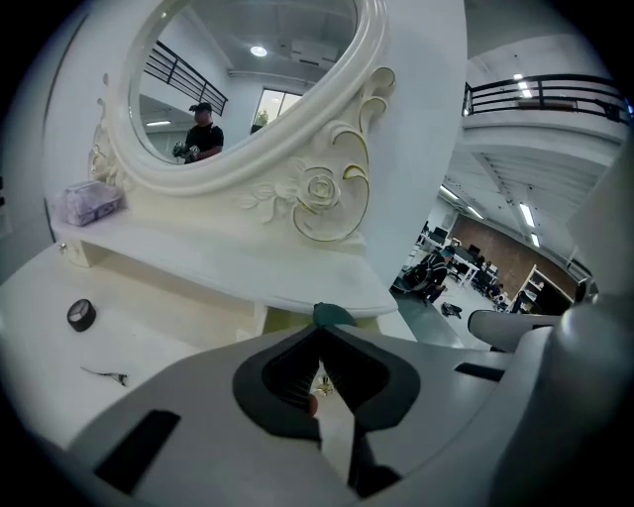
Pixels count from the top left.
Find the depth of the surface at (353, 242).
0.261m
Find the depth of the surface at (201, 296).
0.198m
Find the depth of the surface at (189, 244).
0.165m
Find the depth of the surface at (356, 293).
0.179m
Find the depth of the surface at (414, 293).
1.861m
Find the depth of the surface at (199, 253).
0.156m
